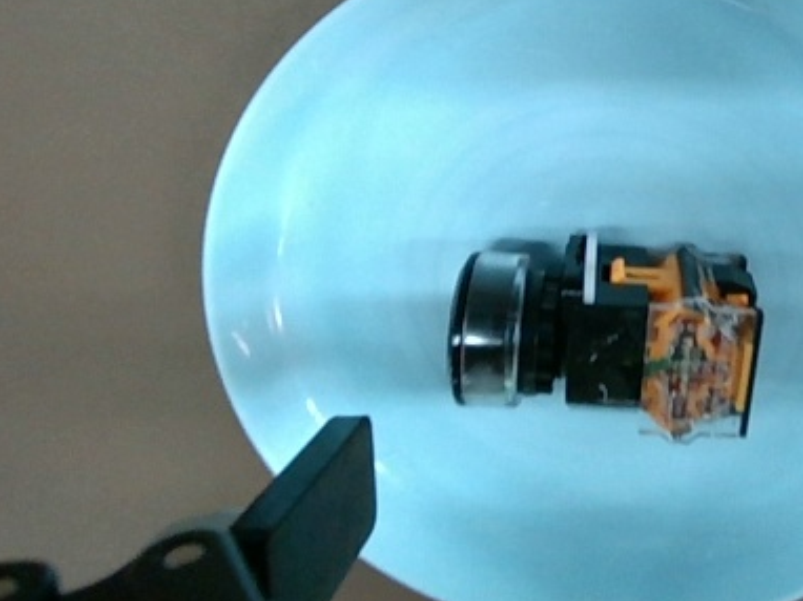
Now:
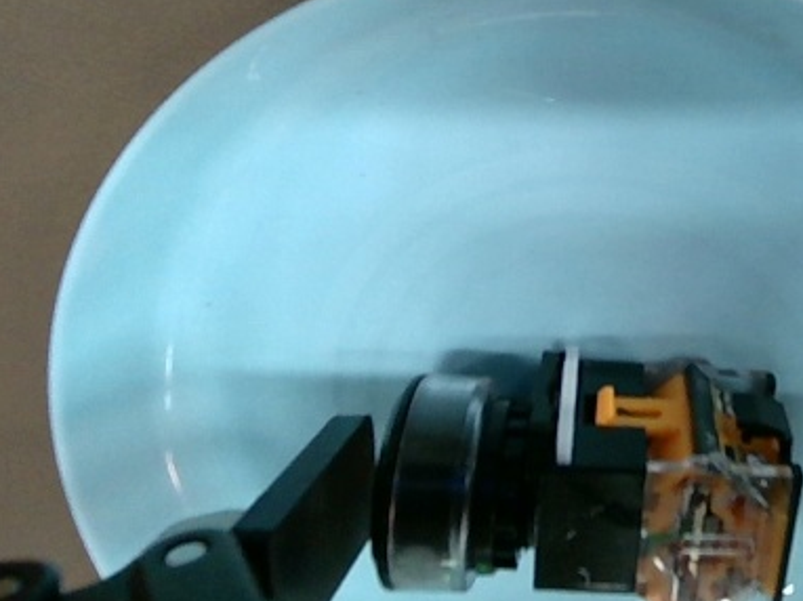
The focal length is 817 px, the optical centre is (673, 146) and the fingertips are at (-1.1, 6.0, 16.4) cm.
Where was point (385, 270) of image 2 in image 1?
[448, 175]
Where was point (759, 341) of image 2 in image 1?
[736, 232]
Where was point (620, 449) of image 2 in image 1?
[629, 297]
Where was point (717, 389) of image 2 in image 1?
[702, 265]
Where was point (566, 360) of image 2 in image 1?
[588, 240]
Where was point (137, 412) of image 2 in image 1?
[258, 284]
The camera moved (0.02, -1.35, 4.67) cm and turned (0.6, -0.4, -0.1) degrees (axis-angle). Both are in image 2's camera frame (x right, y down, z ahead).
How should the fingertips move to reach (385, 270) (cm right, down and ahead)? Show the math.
Match in image 1: (448, 175)
Lens distortion: small
Corrected for the turn = (448, 175) rotated by (-0.6, 0.4, 0.1) degrees = (454, 183)
Shift in y = 183 - 270 = -87 px
Pixels from centre = 183 - 146 = 37 px
Depth = (focal length × move down - pixels from centre × move ahead) / shift = (817 × (-1.35) - 37 × 4.67) / (-87) = (-1102.95 - 172.79) / (-87) = -1275.74 / (-87) = 14.7 cm
Right of the camera = (x - centre x) × depth / focal length = (385 - 673) × 14.7 / 817 = -5.2 cm
Down from the camera = (y - centre y) × depth / focal length = (270 - 146) × 14.7 / 817 = 2.2 cm
From the fingertips = (right, down, depth) - fingertips = (-5.2, 2.2, 14.7) - (-1.1, 6.0, 16.4) = (-4.1, -3.8, -1.7) cm
If I closed now, would that point be between the fingertips? no
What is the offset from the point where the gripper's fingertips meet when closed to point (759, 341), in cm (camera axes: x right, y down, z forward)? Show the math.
Match in image 1: (736, 232)
Lens distortion: small
Corrected for the turn = (736, 232) rotated by (-0.6, 0.4, 0.1) degrees = (742, 241)
Shift in y = 241 - 341 = -100 px
Pixels from centre = 241 - 146 = 95 px
Depth = (focal length × move down - pixels from centre × move ahead) / shift = (817 × (-1.35) - 95 × 4.67) / (-100) = (-1102.95 - 443.65) / (-100) = -1546.6 / (-100) = 15.5 cm
Right of the camera = (x - centre x) × depth / focal length = (759 - 673) × 15.5 / 817 = 1.6 cm
Down from the camera = (y - centre y) × depth / focal length = (341 - 146) × 15.5 / 817 = 3.7 cm
From the fingertips = (right, down, depth) - fingertips = (1.6, 3.7, 15.5) - (-1.1, 6.0, 16.4) = (2.7, -2.3, -0.9) cm
If I closed now, would that point be between the fingertips? no
